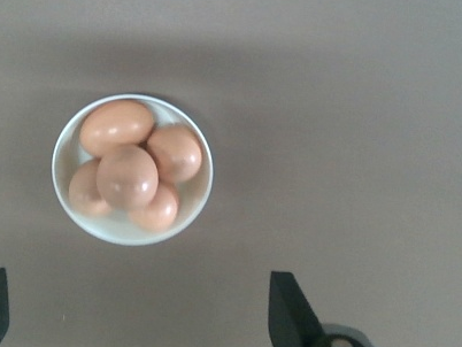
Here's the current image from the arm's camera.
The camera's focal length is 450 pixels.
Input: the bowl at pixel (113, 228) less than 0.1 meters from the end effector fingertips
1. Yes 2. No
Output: 2
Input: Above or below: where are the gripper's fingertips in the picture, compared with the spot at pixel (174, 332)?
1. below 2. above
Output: 2
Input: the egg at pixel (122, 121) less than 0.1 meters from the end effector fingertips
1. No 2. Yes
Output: 1
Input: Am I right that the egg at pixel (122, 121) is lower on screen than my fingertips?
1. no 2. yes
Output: 1
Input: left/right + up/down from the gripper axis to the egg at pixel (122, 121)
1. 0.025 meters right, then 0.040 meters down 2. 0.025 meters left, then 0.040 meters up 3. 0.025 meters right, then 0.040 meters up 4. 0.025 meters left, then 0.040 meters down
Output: 2
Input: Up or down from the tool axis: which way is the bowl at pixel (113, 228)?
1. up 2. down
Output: 2
